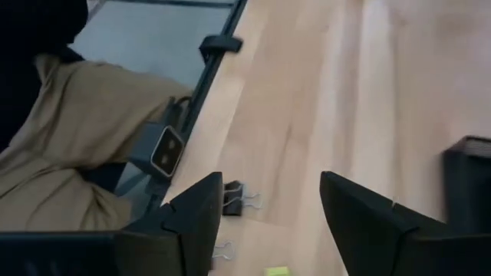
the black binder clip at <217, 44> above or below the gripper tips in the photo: Above.
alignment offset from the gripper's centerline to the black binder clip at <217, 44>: Left: 52 mm and up: 57 mm.
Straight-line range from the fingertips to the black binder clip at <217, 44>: 287 mm.
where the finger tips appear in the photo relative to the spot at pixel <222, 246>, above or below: Above.
